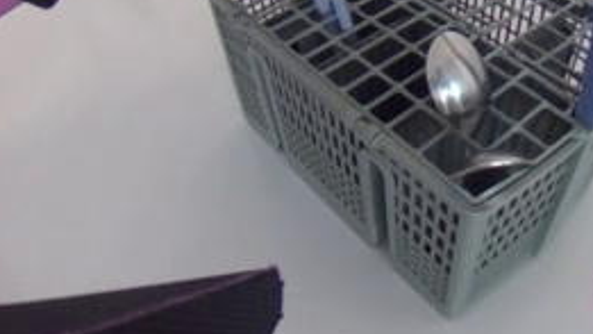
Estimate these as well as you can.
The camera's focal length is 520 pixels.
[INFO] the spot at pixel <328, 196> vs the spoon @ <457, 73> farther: The spot at pixel <328, 196>.
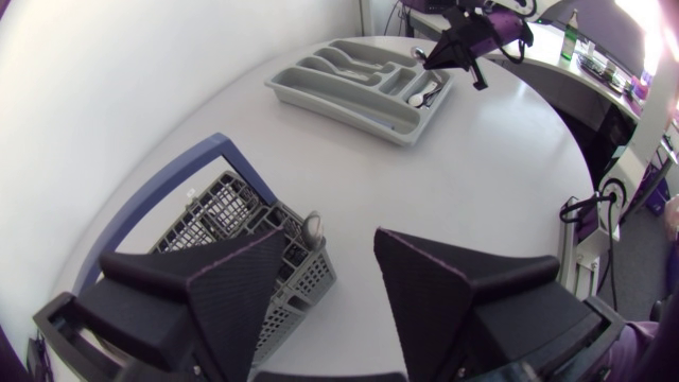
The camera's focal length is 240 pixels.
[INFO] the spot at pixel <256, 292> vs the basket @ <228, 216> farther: The basket @ <228, 216>.
